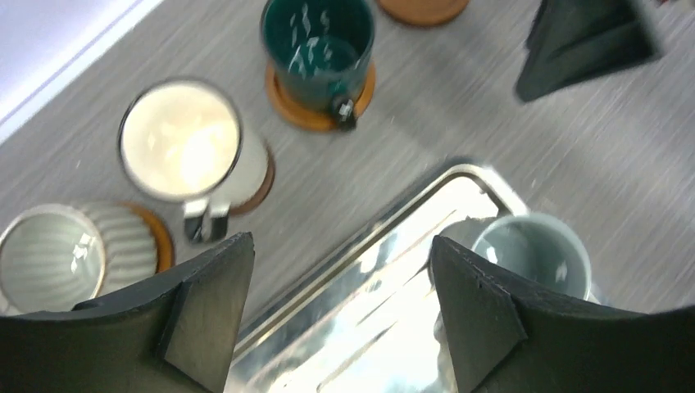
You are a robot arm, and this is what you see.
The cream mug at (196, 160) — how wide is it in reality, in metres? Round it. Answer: Just about 0.08 metres.
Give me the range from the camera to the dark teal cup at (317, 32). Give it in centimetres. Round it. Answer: It's 33 centimetres away.
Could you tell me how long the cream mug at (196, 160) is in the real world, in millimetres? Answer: That's around 133 millimetres.
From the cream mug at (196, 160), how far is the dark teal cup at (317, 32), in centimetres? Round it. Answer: Approximately 17 centimetres.
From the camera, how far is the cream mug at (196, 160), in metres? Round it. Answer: 0.25 metres, roughly.
